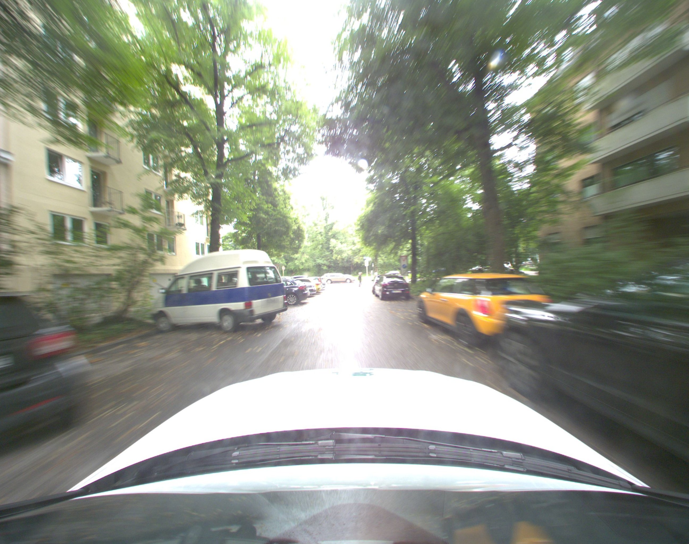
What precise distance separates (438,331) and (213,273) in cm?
651

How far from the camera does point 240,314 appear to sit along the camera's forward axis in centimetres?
704

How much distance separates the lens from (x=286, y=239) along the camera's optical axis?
2029 cm

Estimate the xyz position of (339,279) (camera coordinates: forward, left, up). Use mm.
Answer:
(37508, 1480, -1330)

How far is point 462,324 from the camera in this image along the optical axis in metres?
5.18

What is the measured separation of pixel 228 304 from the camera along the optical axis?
23.6 ft

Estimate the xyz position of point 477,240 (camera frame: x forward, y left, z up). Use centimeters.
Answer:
(1451, -720, 168)

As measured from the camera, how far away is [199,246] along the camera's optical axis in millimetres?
23198

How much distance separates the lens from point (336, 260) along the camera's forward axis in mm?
75627

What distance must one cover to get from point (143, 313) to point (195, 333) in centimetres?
308

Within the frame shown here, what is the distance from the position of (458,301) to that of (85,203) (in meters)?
17.8

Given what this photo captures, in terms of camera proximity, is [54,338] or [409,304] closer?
[54,338]

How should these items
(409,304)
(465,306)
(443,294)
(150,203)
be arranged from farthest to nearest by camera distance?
(409,304), (150,203), (443,294), (465,306)

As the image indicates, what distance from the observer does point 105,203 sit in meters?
14.1

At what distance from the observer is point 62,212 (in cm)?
1194

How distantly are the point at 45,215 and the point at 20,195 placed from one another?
105 cm

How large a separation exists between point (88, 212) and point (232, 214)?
7.03m

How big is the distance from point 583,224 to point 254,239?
25136 millimetres

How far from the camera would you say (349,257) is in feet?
236

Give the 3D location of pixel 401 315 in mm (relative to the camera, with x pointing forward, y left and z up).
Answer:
(8800, -1792, -1515)

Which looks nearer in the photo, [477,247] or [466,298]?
[466,298]

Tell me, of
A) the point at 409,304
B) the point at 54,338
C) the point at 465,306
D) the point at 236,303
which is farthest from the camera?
the point at 409,304
